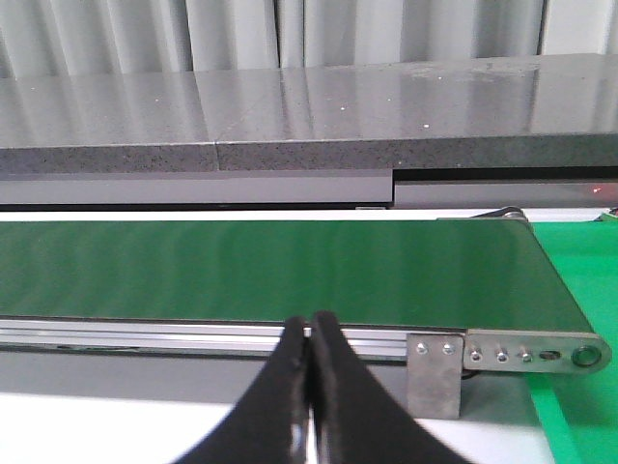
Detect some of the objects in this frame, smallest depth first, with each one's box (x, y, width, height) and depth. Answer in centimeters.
metal bracket: [407, 334, 57, 85]; 29.6 cm
bright green mat: [529, 222, 89, 242]; 47.2 cm
white curtain: [0, 0, 618, 77]; 129.7 cm

